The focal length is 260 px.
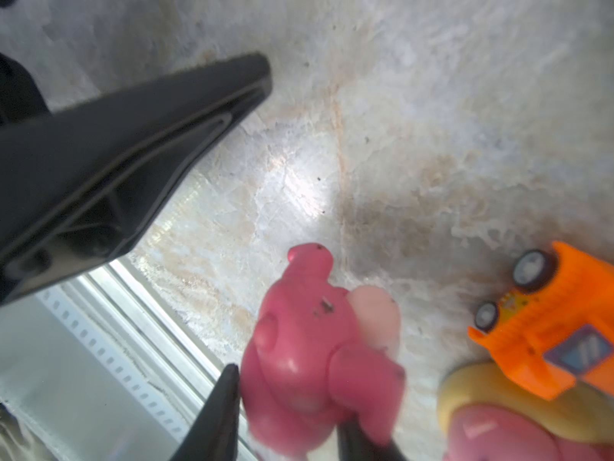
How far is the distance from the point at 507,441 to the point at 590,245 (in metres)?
0.066

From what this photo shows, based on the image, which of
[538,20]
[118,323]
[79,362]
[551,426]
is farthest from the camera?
[79,362]

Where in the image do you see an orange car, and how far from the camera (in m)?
(583, 330), 0.075 m

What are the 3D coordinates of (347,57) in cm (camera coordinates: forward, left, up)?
(8.5, -1.3, 5.2)

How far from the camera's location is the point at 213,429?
0.063 meters

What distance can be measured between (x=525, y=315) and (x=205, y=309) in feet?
0.495

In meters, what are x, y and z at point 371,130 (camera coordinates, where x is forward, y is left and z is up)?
(0.092, -0.022, 0.033)

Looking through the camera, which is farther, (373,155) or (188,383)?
(188,383)

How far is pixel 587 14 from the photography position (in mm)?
69

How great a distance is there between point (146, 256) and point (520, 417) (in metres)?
0.189

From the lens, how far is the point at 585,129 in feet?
0.256

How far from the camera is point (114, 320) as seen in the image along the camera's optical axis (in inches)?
7.59

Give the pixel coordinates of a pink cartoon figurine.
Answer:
(308, 351)

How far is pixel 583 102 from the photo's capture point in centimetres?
7.6

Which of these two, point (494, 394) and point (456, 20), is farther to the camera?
point (494, 394)

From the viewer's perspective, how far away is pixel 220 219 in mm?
126

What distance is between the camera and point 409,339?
0.123 meters

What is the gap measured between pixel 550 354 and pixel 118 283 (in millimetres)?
225

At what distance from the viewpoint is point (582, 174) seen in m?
0.082
